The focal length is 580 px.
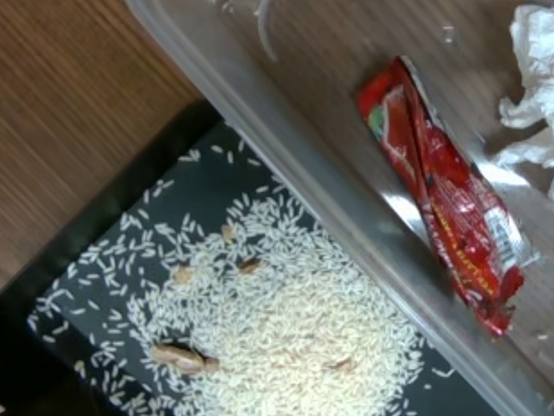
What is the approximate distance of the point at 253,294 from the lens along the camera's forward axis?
0.315 metres

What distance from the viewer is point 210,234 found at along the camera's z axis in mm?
311

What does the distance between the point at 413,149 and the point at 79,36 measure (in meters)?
0.171

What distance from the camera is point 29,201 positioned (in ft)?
1.058

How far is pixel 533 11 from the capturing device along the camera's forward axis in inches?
8.82

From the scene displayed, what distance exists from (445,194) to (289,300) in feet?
0.336

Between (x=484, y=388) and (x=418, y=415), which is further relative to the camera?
(x=418, y=415)

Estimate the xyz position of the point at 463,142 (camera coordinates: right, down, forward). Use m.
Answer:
(0.095, -0.034, 0.288)

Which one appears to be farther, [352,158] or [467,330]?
[352,158]

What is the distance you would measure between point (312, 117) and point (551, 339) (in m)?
0.181

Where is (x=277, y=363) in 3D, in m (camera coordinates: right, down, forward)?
(0.001, 0.084, 0.321)

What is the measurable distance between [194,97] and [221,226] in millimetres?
66

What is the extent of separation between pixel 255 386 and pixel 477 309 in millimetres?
133

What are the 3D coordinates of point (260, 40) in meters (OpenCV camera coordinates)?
(-0.007, -0.082, 0.290)

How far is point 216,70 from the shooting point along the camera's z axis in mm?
206

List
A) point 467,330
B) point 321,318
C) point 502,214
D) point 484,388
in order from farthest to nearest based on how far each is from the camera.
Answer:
point 321,318
point 502,214
point 467,330
point 484,388

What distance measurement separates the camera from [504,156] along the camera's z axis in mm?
267

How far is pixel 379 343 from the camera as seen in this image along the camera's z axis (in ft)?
1.030

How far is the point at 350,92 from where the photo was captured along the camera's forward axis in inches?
11.42

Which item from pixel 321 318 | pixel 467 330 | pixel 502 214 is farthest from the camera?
pixel 321 318

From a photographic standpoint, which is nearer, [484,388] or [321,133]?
[484,388]

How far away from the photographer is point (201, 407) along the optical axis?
0.332 m

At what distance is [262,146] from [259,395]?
0.177 metres
